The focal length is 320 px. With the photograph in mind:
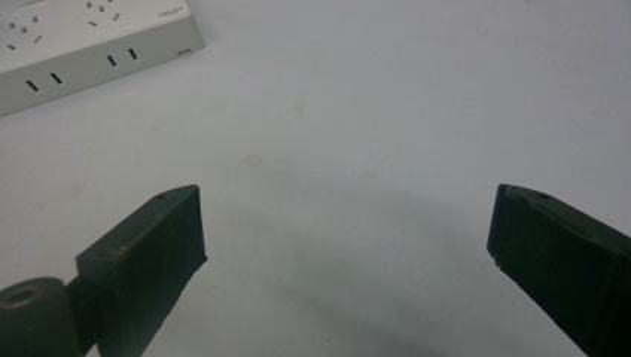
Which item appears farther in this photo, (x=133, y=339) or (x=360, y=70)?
(x=360, y=70)

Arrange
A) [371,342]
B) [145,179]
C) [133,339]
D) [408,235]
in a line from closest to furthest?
[133,339] → [371,342] → [408,235] → [145,179]

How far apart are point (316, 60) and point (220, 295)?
148 millimetres

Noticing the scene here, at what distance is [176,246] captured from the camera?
0.076 metres

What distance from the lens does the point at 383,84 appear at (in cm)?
18.9

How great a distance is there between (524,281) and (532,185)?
84 millimetres

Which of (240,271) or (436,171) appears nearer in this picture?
(240,271)

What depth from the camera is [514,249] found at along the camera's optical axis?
0.275ft

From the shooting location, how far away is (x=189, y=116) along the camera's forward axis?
0.180 meters

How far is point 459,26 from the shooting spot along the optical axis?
219 millimetres

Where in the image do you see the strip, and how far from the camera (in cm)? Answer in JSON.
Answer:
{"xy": [81, 45], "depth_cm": 18.1}

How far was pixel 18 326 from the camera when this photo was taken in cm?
4.5

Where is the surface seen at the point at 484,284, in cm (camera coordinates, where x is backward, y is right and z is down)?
(-12.3, 6.5, 4.1)

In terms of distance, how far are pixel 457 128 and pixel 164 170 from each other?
15.0 centimetres

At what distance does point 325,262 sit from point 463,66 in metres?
0.148

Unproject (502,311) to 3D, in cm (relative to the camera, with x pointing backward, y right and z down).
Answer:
(-11.8, 6.9, 4.9)

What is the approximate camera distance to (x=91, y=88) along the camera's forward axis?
0.196 meters

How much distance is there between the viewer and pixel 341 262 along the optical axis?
130 millimetres
